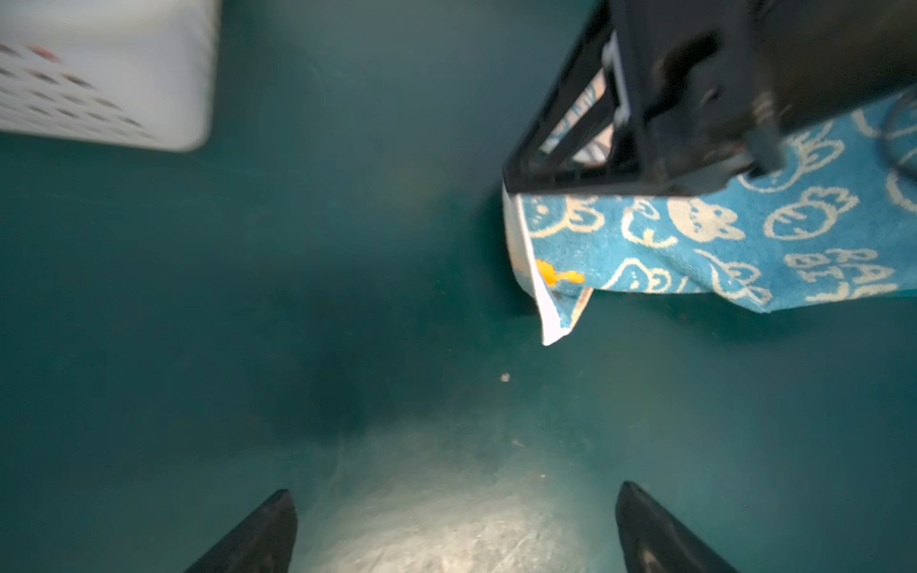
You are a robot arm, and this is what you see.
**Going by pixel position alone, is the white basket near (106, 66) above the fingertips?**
yes

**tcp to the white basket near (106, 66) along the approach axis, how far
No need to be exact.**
7 cm

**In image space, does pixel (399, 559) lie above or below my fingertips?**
below

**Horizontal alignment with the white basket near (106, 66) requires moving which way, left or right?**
left

